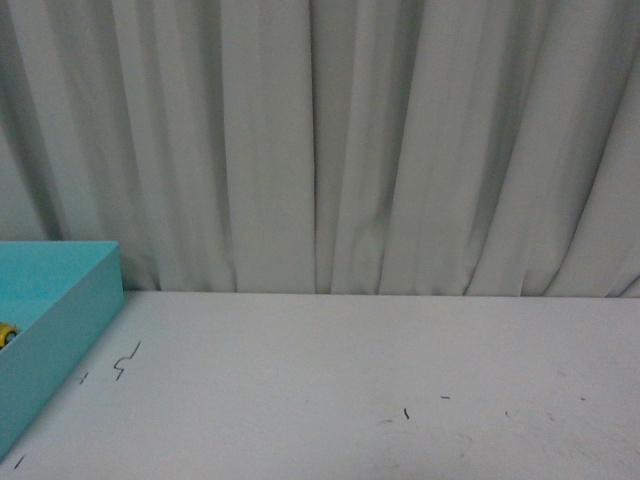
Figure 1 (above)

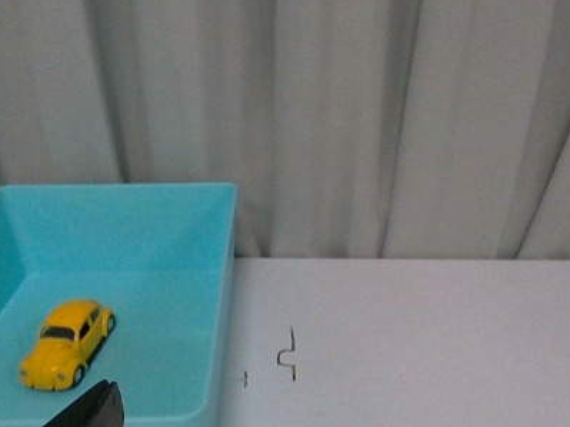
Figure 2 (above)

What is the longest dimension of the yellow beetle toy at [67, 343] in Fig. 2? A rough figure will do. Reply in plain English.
I'd put the yellow beetle toy at [67, 343] in Fig. 2 at 8 centimetres.
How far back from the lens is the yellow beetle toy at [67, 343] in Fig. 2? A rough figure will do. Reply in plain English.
Around 45 centimetres.
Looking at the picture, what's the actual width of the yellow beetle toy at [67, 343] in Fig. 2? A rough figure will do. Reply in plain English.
I'd say 4 centimetres.
